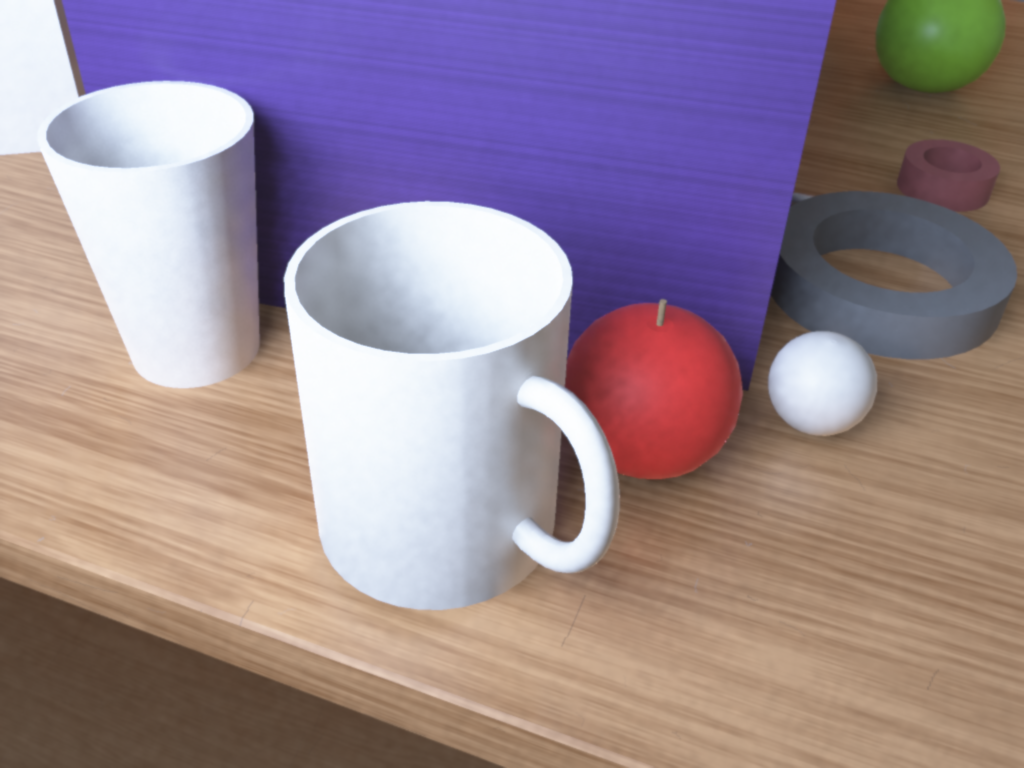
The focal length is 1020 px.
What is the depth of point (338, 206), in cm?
44.2
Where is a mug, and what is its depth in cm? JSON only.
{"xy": [443, 427], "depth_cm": 29.8}
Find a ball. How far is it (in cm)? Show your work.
Pixel: (822, 383)
Edges: (768, 383), (876, 383)
Apparent span = 876 - 768 = 108 px
Actual span ≈ 4.1 cm
Distance = focal length * actual span / apparent span = 1020 * 4.1 / 108 = 38.7 cm
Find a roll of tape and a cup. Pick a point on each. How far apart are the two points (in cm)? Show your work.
Roll of tape: pixel (947, 184), depth ≈ 56.5 cm
Cup: pixel (166, 221), depth ≈ 37.8 cm
Difference in the image plane ≈ 37.4 cm
Depth difference = 56.5 - 37.8 = 18.7 cm
Distance = sqrt(difference in the image plane^2 + depth difference^2) = sqrt(37.4^2 + 18.7^2) = 41.8 cm
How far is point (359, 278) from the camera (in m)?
0.354
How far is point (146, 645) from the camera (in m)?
1.305
